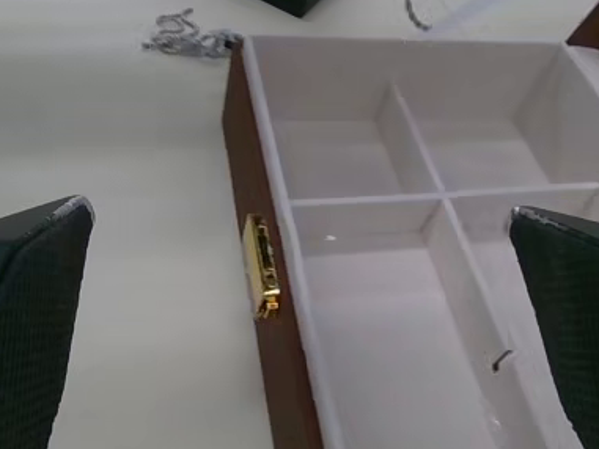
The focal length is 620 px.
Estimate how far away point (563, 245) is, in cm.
8.8
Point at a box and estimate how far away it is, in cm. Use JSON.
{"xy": [384, 157], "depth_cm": 30.1}
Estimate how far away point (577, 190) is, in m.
0.271
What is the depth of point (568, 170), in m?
0.291
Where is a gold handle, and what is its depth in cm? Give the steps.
Position in the image: (264, 291)
Opposite edges: (252, 214), (269, 317)
Size in the image = √((269 − 252)² + (317 − 214)²) = 104 px
Actual size ≈ 3.7 cm
Depth = focal length × actual size ÷ size in the image = 620 × 3.7 ÷ 104 = 22.1 cm
